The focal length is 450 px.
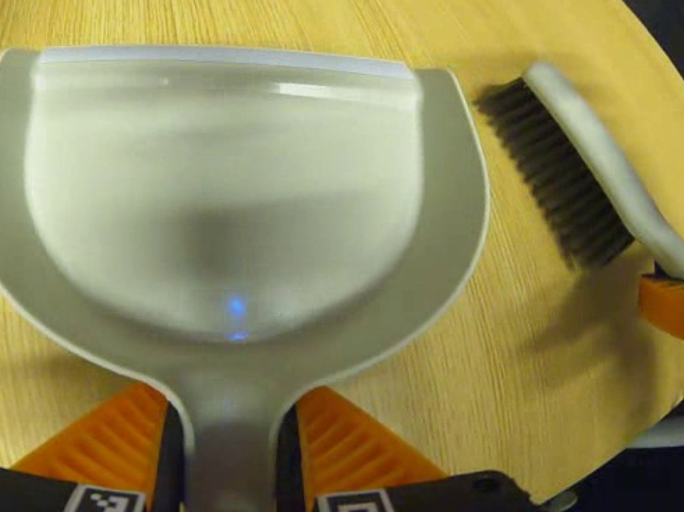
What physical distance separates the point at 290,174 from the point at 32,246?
0.346 ft

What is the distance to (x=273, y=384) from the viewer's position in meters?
0.132

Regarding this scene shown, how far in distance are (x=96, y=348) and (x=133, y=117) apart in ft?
0.341

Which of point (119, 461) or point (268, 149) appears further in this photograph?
point (268, 149)

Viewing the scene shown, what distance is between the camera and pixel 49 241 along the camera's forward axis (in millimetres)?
141

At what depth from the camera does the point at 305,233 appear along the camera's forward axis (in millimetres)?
173

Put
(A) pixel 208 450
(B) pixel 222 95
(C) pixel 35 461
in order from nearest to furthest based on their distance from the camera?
(C) pixel 35 461 → (A) pixel 208 450 → (B) pixel 222 95

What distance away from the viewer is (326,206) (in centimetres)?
17.6

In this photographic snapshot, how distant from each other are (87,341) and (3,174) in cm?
8.0

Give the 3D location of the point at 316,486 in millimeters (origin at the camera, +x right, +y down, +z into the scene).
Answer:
(-2, 61, 92)

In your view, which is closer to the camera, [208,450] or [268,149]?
[208,450]

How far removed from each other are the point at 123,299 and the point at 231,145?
8.1 cm

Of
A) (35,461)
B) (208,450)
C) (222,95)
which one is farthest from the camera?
(222,95)

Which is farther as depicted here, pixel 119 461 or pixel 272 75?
pixel 272 75

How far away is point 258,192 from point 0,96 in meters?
0.113

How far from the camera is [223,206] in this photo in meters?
0.166

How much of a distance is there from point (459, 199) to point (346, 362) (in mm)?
81

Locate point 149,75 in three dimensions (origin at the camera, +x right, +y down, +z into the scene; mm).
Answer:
(-74, -81, 150)

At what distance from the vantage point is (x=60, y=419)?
5.99 inches

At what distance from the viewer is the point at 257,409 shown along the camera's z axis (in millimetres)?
124

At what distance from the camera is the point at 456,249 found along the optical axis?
0.527 ft

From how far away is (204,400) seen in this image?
12.2 centimetres

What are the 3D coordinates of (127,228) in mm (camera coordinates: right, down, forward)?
(-80, -10, 153)
